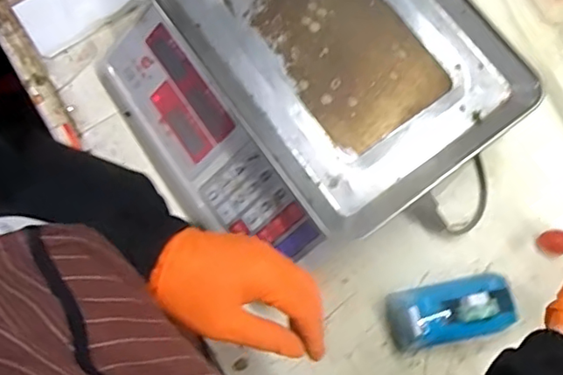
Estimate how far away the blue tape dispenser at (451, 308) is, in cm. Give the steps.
Edges: (386, 325), (513, 298)
Physical size ≈ 12.2 cm
Size in pixels = √((513 - 386)² + (325 - 298)²) = 130 px
Focal length ≈ 570 px
Depth = focal length × physical size / size in pixels = 570 × 12.2 / 130 = 53.5 cm
